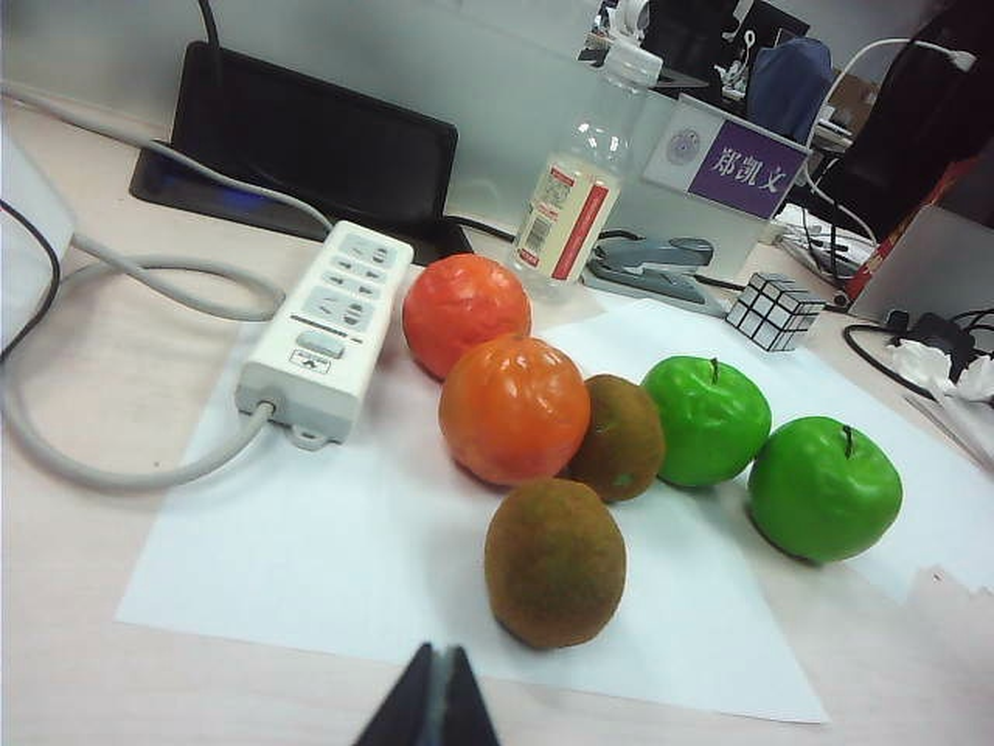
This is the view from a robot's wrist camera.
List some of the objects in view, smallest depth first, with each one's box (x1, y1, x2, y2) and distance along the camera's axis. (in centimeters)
brown kiwi: [485, 479, 626, 648]; 26.8 cm
white paper sheet: [118, 303, 826, 721]; 30.2 cm
orange persimmon: [440, 334, 590, 485]; 32.6 cm
white power strip: [236, 221, 413, 449]; 33.6 cm
brown kiwi: [568, 375, 666, 502]; 36.4 cm
green apple: [749, 417, 902, 563]; 38.4 cm
orange persimmon: [402, 253, 531, 379]; 39.2 cm
green apple: [641, 356, 772, 486]; 39.6 cm
clear plastic bottle: [508, 40, 662, 300]; 54.0 cm
puzzle cube: [727, 272, 825, 351]; 69.4 cm
gray stapler: [581, 238, 727, 317]; 69.5 cm
purple name plate: [688, 121, 806, 219]; 75.6 cm
crumpled white tissue: [888, 340, 994, 401]; 80.4 cm
silver laptop: [850, 205, 994, 323]; 94.3 cm

